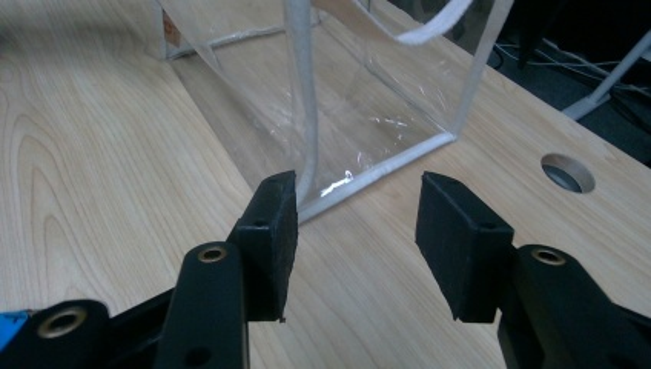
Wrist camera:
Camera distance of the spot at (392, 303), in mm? ~215mm
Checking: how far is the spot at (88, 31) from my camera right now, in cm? ~36.6cm
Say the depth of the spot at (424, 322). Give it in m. ~0.210m
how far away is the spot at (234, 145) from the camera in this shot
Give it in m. ~0.285m
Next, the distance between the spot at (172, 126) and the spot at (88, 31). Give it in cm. ~19.0cm
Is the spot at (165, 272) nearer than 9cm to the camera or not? no
